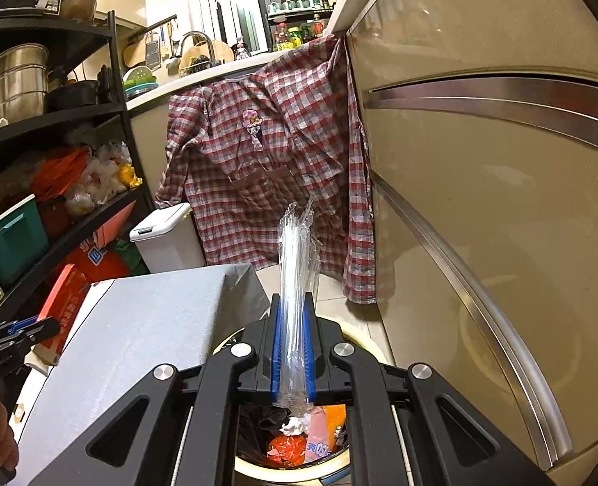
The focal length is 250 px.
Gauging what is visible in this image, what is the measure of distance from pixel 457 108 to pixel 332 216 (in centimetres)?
51.4

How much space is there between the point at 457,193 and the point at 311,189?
0.464 meters

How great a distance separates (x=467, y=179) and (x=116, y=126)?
1.178 metres

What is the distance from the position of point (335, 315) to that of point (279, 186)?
46.1 centimetres

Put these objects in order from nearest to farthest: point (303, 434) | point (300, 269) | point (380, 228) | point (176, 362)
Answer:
point (300, 269), point (176, 362), point (303, 434), point (380, 228)

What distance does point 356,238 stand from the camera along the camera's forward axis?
2.065 ft

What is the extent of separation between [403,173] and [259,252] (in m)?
0.812

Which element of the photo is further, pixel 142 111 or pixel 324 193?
pixel 142 111

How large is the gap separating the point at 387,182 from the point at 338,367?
410mm

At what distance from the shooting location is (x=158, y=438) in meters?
0.039

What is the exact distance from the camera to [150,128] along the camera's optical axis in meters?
0.805

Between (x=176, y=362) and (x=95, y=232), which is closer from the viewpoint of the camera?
(x=176, y=362)

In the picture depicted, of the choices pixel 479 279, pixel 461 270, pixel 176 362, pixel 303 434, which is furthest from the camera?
pixel 303 434

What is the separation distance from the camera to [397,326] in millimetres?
479

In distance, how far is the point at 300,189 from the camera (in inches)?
30.95

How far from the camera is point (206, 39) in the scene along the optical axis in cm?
97.3

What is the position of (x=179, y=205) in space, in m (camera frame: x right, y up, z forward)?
(-0.466, 0.147, 0.901)

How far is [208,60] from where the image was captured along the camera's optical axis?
3.264 ft

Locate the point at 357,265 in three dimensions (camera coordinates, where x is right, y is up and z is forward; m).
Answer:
(0.154, -0.059, 0.645)

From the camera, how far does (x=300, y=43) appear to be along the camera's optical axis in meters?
1.014

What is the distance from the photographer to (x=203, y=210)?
3.112 ft

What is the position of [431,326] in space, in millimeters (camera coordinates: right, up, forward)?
(183, -115, 299)

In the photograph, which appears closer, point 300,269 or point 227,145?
point 300,269
